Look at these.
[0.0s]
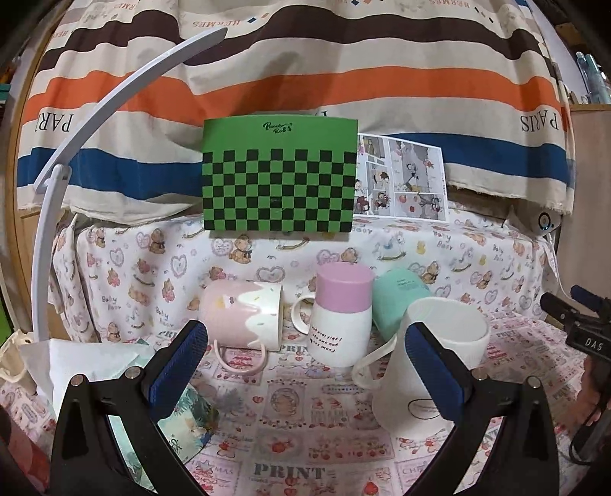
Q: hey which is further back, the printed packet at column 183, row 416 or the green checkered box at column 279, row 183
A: Measured from the camera, the farther of the printed packet at column 183, row 416 and the green checkered box at column 279, row 183 is the green checkered box.
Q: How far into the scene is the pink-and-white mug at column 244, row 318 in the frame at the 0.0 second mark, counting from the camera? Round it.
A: From the lens, the pink-and-white mug at column 244, row 318 in the frame at the 0.0 second mark is about 0.24 meters away.
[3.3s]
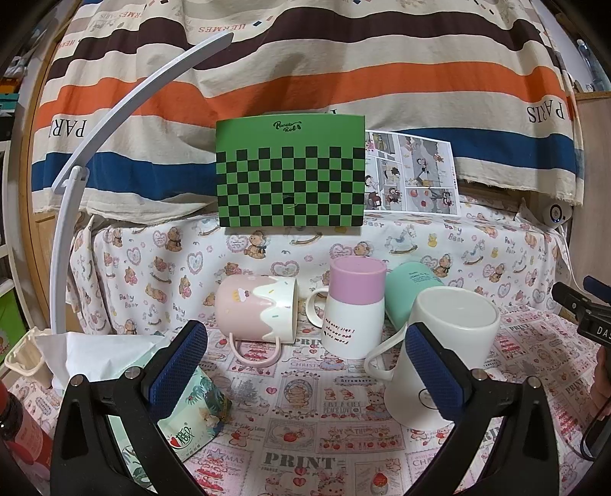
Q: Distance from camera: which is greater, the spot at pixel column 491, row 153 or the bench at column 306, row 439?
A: Between the spot at pixel column 491, row 153 and the bench at column 306, row 439, the one lying at greater depth is the spot at pixel column 491, row 153.
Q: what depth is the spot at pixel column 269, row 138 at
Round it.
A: The z-distance from the camera to the spot at pixel column 269, row 138 is 0.24 meters.
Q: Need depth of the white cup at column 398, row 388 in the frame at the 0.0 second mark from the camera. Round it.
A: The camera is separated from the white cup at column 398, row 388 in the frame at the 0.0 second mark by 0.15 meters.
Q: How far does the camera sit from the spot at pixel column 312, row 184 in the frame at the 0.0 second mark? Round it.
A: The camera sees the spot at pixel column 312, row 184 in the frame at the 0.0 second mark at a depth of 0.25 meters.
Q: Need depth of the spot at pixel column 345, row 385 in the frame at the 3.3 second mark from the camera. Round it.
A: The spot at pixel column 345, row 385 in the frame at the 3.3 second mark lies at roughly 0.21 meters from the camera.
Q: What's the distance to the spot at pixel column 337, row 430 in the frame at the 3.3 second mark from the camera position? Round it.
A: The camera sees the spot at pixel column 337, row 430 in the frame at the 3.3 second mark at a depth of 0.16 meters.
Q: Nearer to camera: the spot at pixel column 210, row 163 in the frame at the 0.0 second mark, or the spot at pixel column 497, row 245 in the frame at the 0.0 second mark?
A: In the depth comparison of the spot at pixel column 210, row 163 in the frame at the 0.0 second mark and the spot at pixel column 497, row 245 in the frame at the 0.0 second mark, the closer one is the spot at pixel column 210, row 163 in the frame at the 0.0 second mark.
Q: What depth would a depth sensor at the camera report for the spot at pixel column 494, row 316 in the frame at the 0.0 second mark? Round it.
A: The spot at pixel column 494, row 316 in the frame at the 0.0 second mark is at a depth of 0.33 meters.
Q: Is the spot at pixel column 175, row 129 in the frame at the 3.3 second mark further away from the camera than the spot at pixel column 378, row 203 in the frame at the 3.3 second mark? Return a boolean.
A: false
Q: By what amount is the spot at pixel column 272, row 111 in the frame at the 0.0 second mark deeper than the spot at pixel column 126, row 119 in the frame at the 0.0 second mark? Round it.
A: Depth-wise, the spot at pixel column 272, row 111 in the frame at the 0.0 second mark exceeds the spot at pixel column 126, row 119 in the frame at the 0.0 second mark by 0.10 meters.
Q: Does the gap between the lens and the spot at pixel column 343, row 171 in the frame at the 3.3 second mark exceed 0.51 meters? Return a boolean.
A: false
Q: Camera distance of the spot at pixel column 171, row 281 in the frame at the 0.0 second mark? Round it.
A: From where the picture was taken, the spot at pixel column 171, row 281 in the frame at the 0.0 second mark is about 0.29 meters away.
